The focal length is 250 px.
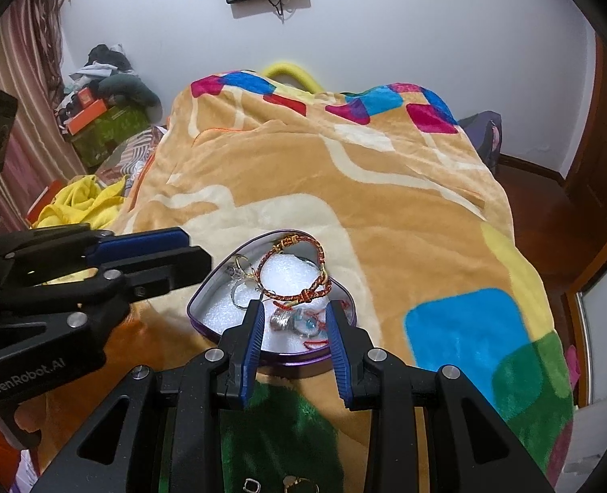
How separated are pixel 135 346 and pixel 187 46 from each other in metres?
1.604

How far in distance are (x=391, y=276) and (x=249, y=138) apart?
0.236 m

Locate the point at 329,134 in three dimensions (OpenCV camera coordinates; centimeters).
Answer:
(5.1, -21.5, 44.1)

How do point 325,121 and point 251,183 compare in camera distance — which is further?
point 325,121

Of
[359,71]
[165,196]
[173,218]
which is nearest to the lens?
[173,218]

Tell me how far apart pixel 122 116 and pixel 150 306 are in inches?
65.62

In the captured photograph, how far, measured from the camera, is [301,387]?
12.8 cm

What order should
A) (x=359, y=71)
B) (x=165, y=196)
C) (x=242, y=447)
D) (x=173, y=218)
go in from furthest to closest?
(x=359, y=71)
(x=165, y=196)
(x=173, y=218)
(x=242, y=447)

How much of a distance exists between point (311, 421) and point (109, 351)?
158mm

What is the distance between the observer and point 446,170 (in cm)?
38.5

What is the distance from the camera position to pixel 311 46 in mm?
975

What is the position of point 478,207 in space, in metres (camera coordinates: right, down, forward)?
(0.283, -0.062, 0.324)

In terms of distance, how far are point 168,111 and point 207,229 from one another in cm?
167.0

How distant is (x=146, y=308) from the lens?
0.173m

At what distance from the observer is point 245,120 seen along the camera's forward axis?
0.452 meters

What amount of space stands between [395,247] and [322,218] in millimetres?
70

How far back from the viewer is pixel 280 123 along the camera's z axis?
1.255 ft

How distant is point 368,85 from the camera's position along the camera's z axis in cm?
109.8

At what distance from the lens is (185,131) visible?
1.572 feet

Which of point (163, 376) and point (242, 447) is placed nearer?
point (163, 376)

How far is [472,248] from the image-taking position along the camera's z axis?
17.7cm

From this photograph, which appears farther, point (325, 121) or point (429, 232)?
point (325, 121)

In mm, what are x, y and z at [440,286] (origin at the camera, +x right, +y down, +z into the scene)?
(101, 29, 162)
